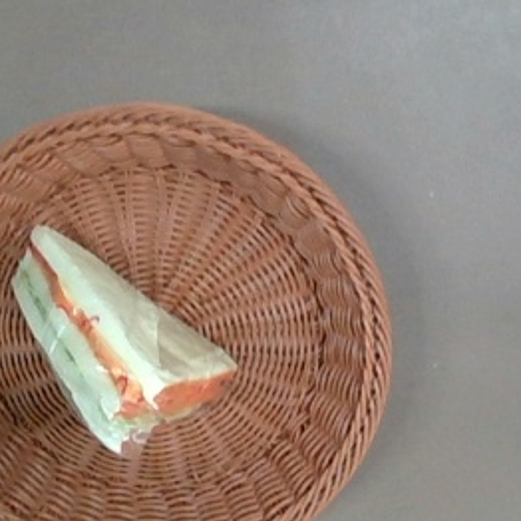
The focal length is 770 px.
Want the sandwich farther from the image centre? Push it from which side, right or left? right
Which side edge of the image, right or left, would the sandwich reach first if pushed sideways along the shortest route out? left
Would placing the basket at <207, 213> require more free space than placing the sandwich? yes
